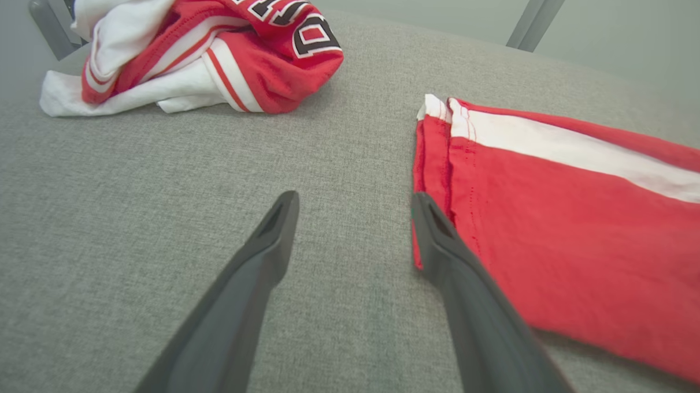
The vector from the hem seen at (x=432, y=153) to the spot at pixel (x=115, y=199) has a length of 179 mm.
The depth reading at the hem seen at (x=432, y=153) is 177 mm.
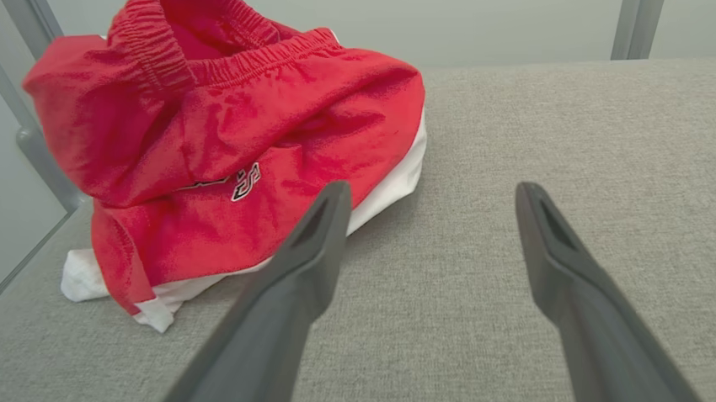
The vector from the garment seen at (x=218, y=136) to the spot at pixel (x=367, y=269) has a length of 102 mm.
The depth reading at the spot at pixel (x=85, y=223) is 322 mm.
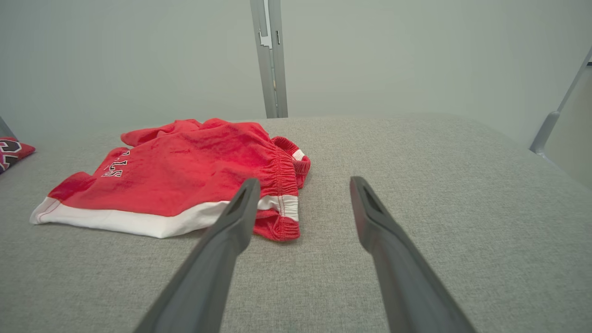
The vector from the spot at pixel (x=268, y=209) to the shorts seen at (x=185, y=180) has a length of 100 mm.
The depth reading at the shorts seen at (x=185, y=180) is 240 mm.
